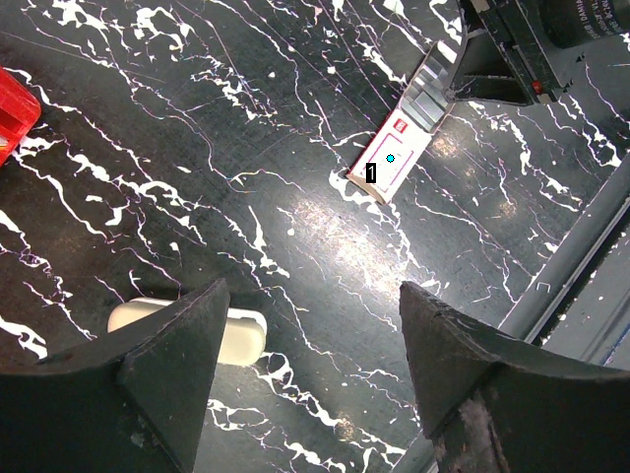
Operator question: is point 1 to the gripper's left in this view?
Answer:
No.
